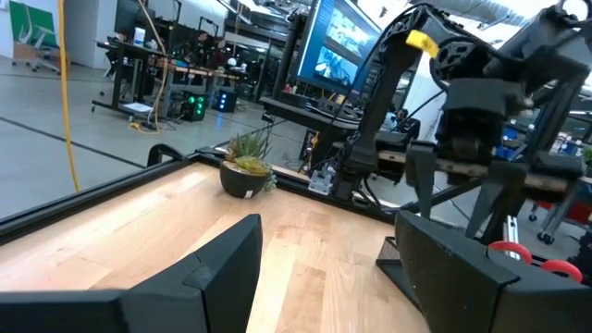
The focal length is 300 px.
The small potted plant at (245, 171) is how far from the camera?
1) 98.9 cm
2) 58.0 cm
2
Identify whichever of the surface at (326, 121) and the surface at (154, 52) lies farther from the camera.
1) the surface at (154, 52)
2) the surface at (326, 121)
1
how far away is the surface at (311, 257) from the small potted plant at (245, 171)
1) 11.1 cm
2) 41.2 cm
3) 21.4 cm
3
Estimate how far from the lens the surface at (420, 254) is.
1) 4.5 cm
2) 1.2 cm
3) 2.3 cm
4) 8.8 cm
4
